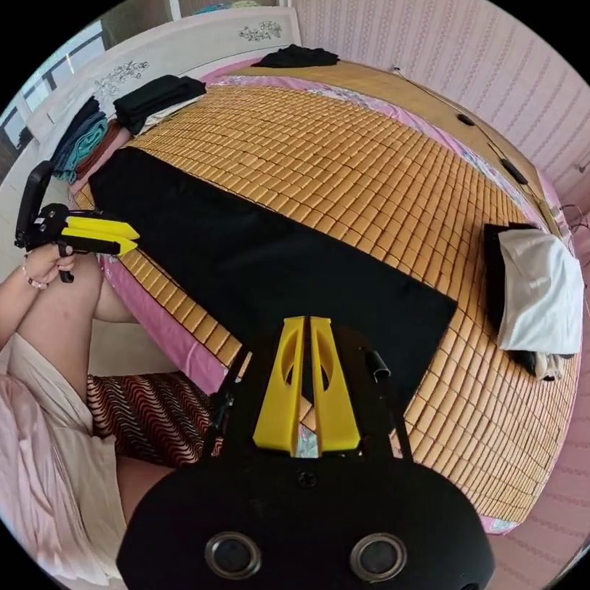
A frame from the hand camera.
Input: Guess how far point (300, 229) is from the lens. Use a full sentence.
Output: From where the picture was taken, point (300, 229) is about 12.1 in away.
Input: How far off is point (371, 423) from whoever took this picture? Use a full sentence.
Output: The range from the camera to point (371, 423) is 2.2 in.
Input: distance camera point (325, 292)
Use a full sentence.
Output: Point (325, 292) has a depth from the camera of 10.6 in.
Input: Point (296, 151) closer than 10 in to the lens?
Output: no
